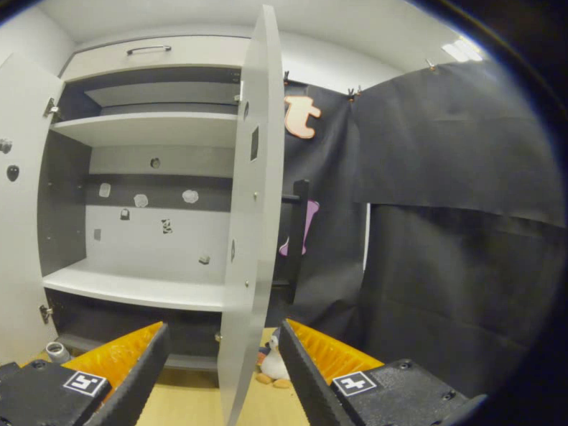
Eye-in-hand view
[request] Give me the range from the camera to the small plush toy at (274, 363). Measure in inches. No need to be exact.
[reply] The camera is 21 inches from the small plush toy at (274, 363).
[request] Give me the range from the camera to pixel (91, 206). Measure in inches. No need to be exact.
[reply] The camera is 22 inches from pixel (91, 206).
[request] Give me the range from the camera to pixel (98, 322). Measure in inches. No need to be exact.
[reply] The camera is 18 inches from pixel (98, 322).
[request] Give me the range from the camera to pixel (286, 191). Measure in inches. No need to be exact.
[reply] The camera is 41 inches from pixel (286, 191).
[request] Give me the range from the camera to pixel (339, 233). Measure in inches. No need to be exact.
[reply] The camera is 45 inches from pixel (339, 233).
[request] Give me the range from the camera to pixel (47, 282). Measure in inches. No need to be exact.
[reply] The camera is 12 inches from pixel (47, 282).
